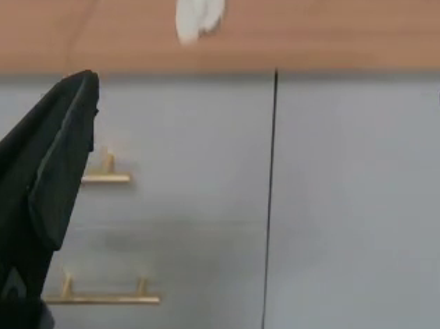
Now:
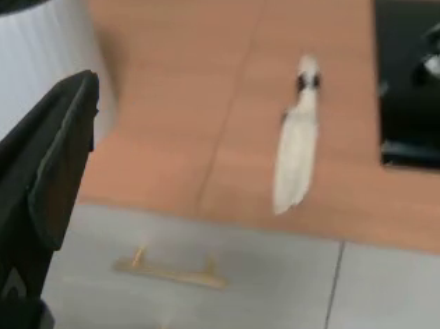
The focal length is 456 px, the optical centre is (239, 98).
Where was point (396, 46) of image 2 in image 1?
out of view
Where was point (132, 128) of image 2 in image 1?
out of view
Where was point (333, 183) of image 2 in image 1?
[254, 10]
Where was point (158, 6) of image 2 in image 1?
out of view
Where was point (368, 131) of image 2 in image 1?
out of view
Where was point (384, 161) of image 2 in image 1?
out of view
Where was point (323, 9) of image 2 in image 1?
out of view
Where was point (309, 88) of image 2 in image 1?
out of view
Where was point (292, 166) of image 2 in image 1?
out of view
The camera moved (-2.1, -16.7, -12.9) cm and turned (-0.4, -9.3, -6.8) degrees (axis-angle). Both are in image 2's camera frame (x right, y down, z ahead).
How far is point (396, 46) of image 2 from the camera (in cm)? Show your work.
Match in image 1: out of view, so can't triangulate
Estimated depth ≈ 71.0 cm
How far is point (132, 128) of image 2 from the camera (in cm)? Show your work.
Match in image 1: out of view, so can't triangulate
Estimated depth ≈ 58.6 cm
